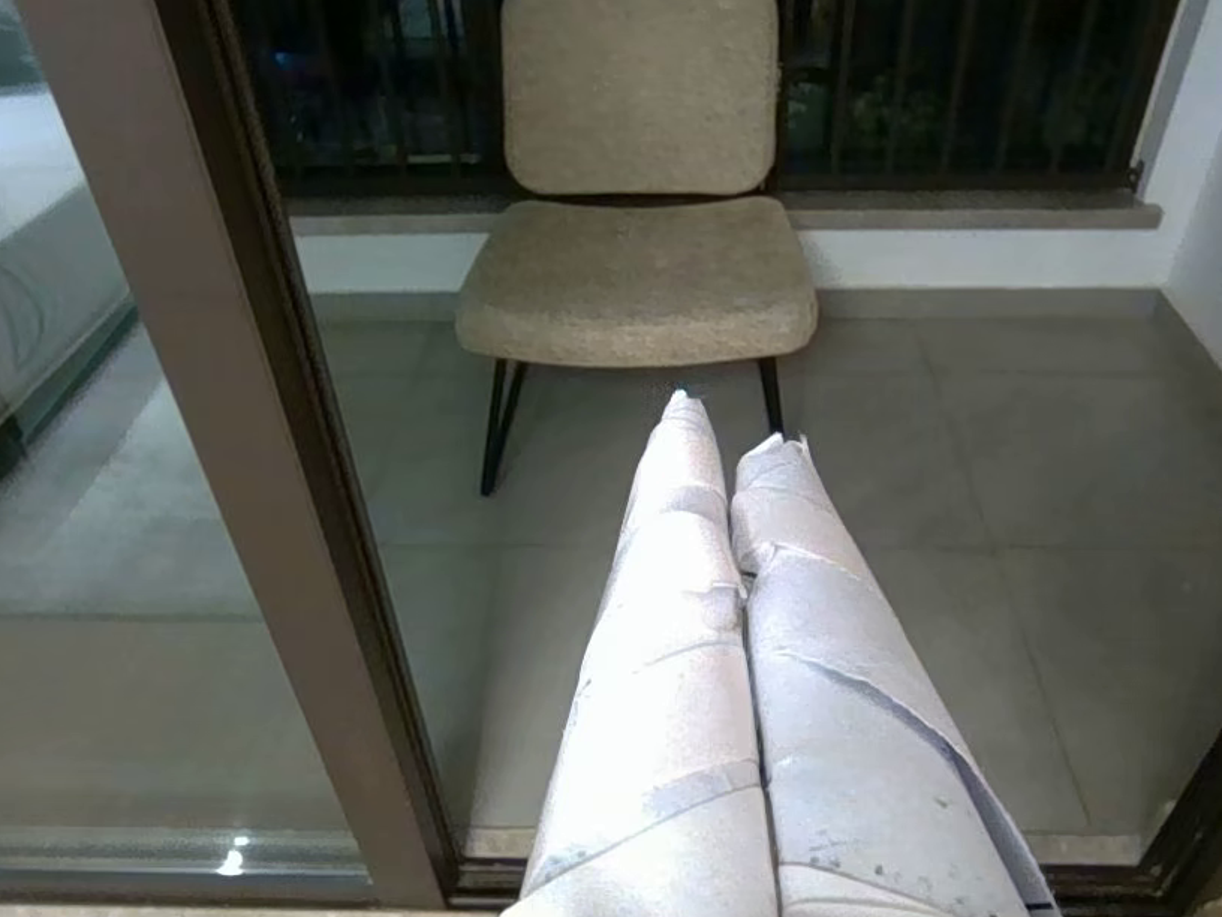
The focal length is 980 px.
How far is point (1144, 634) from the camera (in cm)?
155.5
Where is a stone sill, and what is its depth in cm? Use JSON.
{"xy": [971, 210], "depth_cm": 207.2}
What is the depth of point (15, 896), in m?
1.179
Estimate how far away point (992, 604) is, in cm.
162.0
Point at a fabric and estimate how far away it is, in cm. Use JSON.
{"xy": [637, 78], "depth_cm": 180.3}
